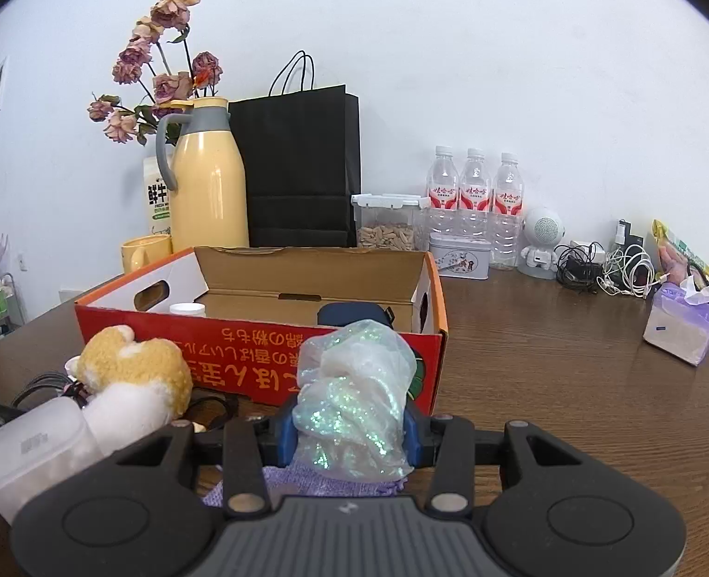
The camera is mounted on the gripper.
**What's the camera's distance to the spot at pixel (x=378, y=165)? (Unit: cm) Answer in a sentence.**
Measured from the camera, the spot at pixel (x=378, y=165) is 66.9 centimeters away.

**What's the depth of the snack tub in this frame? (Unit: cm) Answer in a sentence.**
The estimated depth of the snack tub from the camera is 57.0 centimeters.

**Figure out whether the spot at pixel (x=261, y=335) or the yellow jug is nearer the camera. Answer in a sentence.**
Comparing the yellow jug with the spot at pixel (x=261, y=335), the nearer to the camera is the spot at pixel (x=261, y=335).

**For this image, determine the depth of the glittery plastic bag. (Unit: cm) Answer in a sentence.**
Looking through the camera, the glittery plastic bag is about 11.5 centimeters away.

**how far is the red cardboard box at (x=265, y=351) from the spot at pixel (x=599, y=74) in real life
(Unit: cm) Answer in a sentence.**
The estimated distance from the red cardboard box at (x=265, y=351) to the spot at pixel (x=599, y=74) is 81.3 centimeters.

